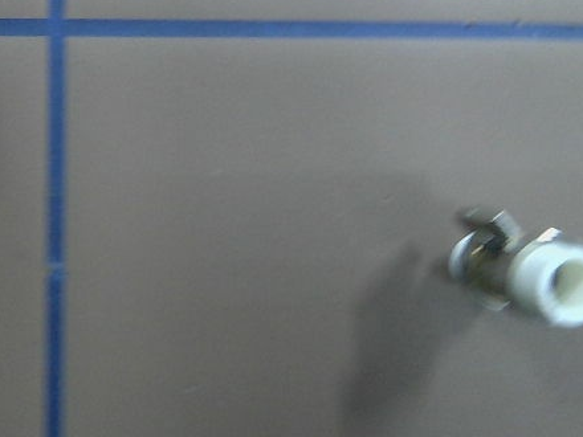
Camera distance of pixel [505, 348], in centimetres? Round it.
38 centimetres
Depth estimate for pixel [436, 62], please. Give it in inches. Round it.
14 inches
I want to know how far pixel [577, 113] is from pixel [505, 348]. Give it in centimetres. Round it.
15 centimetres
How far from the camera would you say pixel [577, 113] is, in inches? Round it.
15 inches
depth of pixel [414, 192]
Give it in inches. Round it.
14 inches
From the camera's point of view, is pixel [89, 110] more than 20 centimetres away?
yes
